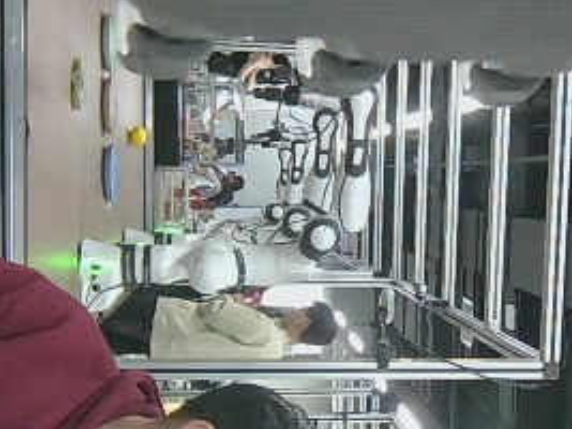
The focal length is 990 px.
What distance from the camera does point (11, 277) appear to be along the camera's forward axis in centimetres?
135.0

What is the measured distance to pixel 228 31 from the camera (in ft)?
0.45

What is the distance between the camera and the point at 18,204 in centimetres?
214.8

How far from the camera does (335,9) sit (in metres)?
0.12

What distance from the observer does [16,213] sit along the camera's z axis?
214.1cm

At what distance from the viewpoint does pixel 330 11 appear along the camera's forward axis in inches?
4.95

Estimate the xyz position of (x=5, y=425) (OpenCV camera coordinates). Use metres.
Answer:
(-0.355, 0.270, 1.299)

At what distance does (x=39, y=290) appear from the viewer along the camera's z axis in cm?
135.3

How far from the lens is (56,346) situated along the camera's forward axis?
4.389ft

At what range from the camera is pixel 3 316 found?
131.5cm

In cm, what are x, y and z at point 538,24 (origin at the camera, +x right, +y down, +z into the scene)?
(3.1, -2.3, 12.1)
